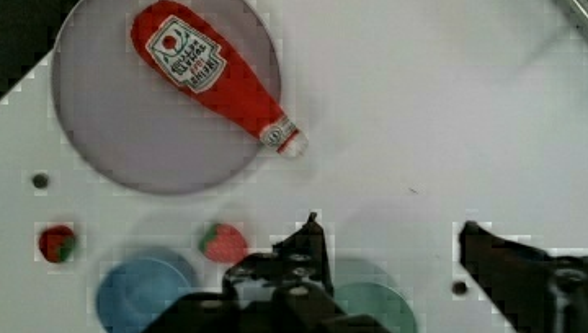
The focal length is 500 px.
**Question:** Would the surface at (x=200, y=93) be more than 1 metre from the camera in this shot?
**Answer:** No

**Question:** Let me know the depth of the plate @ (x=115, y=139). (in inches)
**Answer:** 21.4 inches

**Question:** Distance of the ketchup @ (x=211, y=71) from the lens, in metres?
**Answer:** 0.505 metres

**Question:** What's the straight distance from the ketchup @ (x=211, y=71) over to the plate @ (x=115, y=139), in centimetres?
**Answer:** 13.4 centimetres

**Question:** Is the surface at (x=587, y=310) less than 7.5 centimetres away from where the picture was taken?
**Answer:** No

